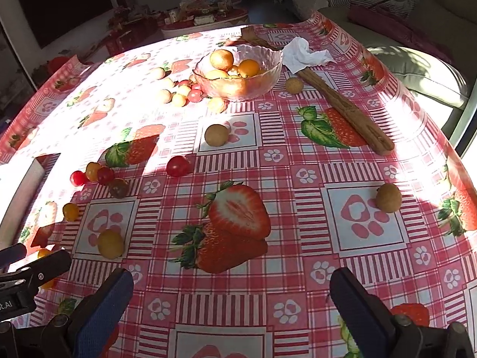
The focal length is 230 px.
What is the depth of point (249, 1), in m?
2.27
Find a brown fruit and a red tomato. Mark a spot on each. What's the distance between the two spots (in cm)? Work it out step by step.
Brown fruit: at (387, 200), depth ≈ 16.8 cm
Red tomato: at (178, 167), depth ≈ 22.4 cm
Difference in the image plane ≈ 18.8 cm
Depth difference = 22.4 − 16.8 = 5.6 cm
Straight-line distance = √(difference in the image plane² + depth difference²) = √(18.8² + 5.6²) = 19.6 cm
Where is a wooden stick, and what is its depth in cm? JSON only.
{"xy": [379, 141], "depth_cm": 21.4}
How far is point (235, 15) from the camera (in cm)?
140.4
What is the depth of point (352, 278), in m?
0.09
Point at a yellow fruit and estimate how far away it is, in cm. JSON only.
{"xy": [110, 243], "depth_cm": 18.2}
